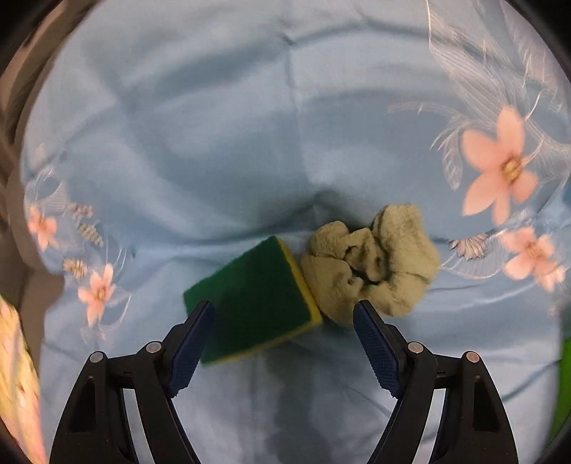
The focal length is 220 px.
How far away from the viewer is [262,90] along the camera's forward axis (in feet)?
0.333

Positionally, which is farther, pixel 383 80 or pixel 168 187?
pixel 168 187

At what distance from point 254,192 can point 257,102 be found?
6.2 cm

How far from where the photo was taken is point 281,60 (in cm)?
8.9

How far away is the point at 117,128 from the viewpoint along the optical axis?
0.427 feet

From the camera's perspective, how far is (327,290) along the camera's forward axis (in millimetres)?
138

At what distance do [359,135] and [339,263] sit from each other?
8.2 centimetres

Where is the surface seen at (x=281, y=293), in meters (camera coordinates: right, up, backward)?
(-0.002, -0.030, -0.132)

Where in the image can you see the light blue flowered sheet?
(228,143)

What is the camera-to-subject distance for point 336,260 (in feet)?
0.473

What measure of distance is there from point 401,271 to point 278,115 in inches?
4.65

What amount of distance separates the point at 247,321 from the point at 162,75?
0.178 metres

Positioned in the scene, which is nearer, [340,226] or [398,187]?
[398,187]

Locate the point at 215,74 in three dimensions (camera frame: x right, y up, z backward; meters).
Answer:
(-0.041, 0.102, -0.099)

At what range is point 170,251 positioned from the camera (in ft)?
0.774

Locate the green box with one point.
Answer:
[564,385]

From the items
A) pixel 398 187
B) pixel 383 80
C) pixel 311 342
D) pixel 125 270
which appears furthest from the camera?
pixel 125 270

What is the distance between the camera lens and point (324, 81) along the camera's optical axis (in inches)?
3.63

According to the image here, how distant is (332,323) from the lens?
0.484 feet

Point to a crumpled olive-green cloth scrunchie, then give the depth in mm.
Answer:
(374, 268), 136 mm
